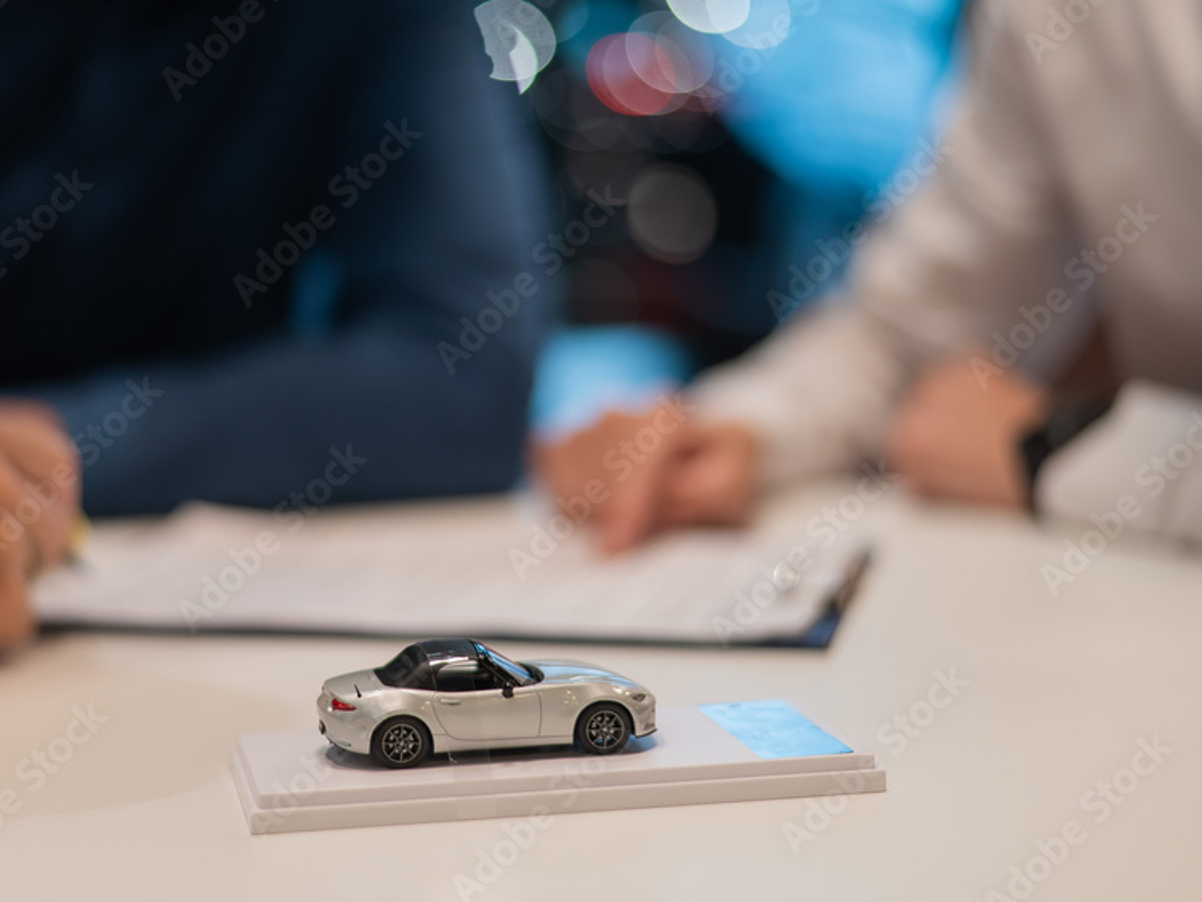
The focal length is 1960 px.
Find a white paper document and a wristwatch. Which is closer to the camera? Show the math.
White paper document: at (444, 574), depth ≈ 70.5 cm
Wristwatch: at (1056, 436), depth ≈ 77.9 cm
Compare the depths: 70.5 < 77.9
Closer: white paper document
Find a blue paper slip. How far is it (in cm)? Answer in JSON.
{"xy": [773, 729], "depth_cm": 50.6}
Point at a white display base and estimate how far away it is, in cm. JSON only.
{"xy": [524, 779], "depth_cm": 48.1}
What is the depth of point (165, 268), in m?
0.97
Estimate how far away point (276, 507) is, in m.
0.85
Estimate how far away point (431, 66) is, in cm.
92.8
